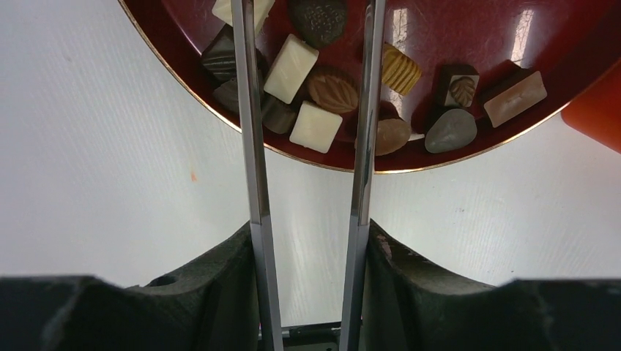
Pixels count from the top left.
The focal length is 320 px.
How far does the hand have to reach forward to get level with the round dark-red plate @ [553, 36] in centimeters? Leave out the unit.
=> 10.8
how far left-right is the round dark-red plate relative to the hand
In centimeters, please.
=> right: 14.9
